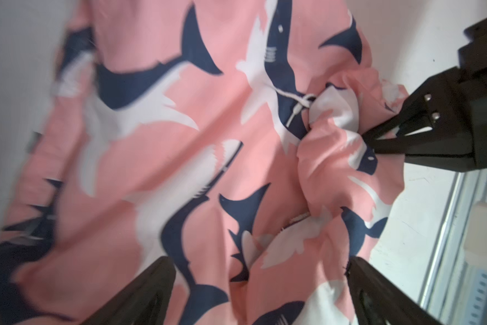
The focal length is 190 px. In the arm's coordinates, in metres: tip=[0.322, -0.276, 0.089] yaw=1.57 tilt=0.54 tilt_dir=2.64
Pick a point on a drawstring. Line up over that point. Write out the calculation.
Drawstring: at (303, 102)
Spot straight below the gripper: (236, 223)
Offset right in the picture ≈ 0.066 m
Offset up in the picture ≈ 0.106 m
Picture right, in the arm's axes = (cos(yaw), sin(yaw)) = (cos(1.57), sin(1.57)) = (0.001, 1.000)
Picture up, in the arm's axes = (-sin(yaw), cos(yaw)) = (-1.000, 0.001)
Move = offset right × picture right + offset up × picture up = 0.066 × (0.001, 1.000) + 0.106 × (-1.000, 0.001) = (-0.106, 0.066) m
New position = tip + move = (0.322, -0.276) + (-0.106, 0.066) = (0.216, -0.210) m
Distance to move = √((-0.106)² + 0.066²) = 0.125 m
Lined up before moving (within 0.02 m)? 0.125 ≥ 0.02, so no
